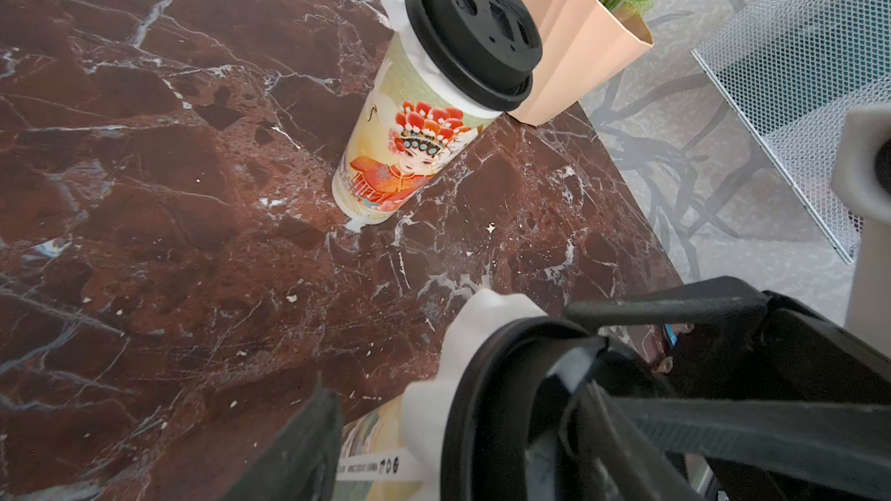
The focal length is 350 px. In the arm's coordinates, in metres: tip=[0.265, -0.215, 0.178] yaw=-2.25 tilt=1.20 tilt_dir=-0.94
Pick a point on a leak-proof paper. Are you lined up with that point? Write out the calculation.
Leak-proof paper: at (472, 329)
Where the gripper would land if lowered straight down: (456, 406)
Gap right in the image ≈ 0.013 m
Gap up in the image ≈ 0.025 m
Image right, in the arm's axes = (cos(yaw), sin(yaw)) = (cos(-2.25), sin(-2.25)) = (-0.628, -0.778)
Image up, in the arm's axes = (-sin(yaw), cos(yaw)) = (0.778, -0.628)
Move = gap right × image right + gap up × image up = 0.013 × (-0.628, -0.778) + 0.025 × (0.778, -0.628) = (0.011, -0.026) m
Goal = tip + move = (0.265, -0.215) + (0.011, -0.026) = (0.276, -0.241) m
Length of the move = √(0.011² + (-0.026)²) = 0.028 m
Lined up (within 0.02 m)? 0.028 ≥ 0.02, so no
